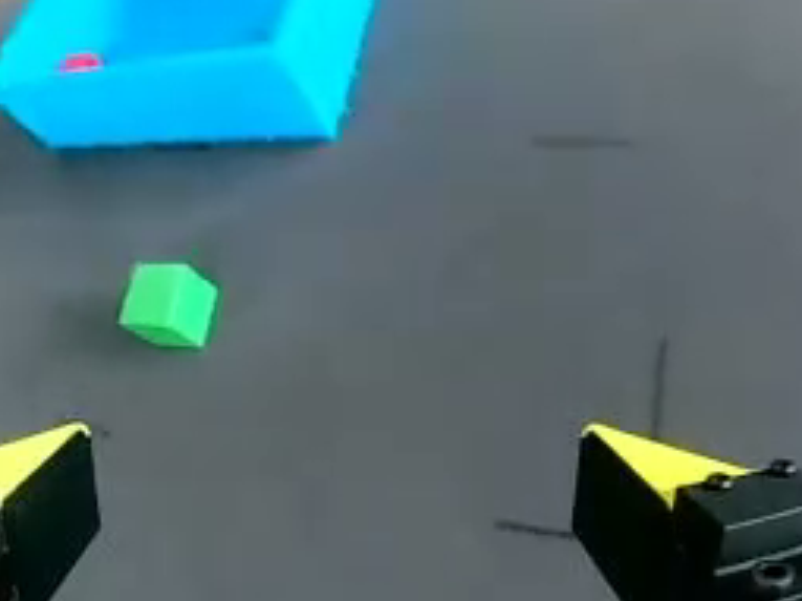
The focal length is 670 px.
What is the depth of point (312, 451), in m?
0.26
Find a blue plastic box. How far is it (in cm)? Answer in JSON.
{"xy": [199, 11], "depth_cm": 42.8}
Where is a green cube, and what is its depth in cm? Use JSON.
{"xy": [174, 306], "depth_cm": 28.4}
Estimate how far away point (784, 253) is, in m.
0.22
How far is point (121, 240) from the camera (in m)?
0.35
